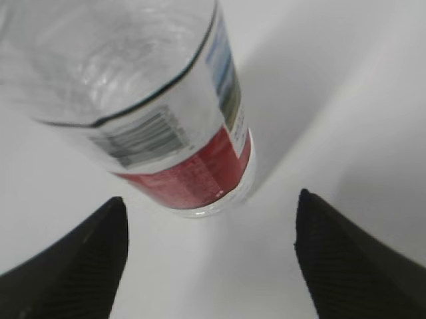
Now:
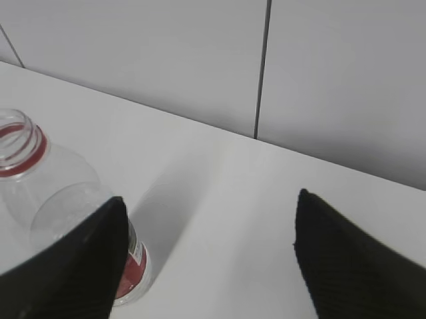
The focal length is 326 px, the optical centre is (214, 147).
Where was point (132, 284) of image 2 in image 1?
[221, 190]
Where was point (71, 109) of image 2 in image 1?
out of view
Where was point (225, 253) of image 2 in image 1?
[395, 166]
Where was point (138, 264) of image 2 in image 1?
[237, 155]
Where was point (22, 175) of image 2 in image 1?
out of view
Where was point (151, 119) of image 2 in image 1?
out of view
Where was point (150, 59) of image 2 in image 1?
out of view
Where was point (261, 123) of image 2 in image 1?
out of view
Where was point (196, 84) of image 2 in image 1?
out of view
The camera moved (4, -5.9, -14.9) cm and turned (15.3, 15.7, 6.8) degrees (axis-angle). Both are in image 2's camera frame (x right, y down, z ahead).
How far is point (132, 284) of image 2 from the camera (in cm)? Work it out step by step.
Match in image 1: (221, 190)
Lens distortion: small
With the camera's turn undone = (221, 190) rotated by (-15.3, -15.7, -6.8) degrees = (138, 292)
Parallax in y = 292 − 284 = 8 px, too small to triangulate
Depth ≈ 28.1 cm
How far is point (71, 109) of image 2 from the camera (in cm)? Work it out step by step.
Match in image 1: out of view, so can't triangulate
Depth ≈ 48.2 cm
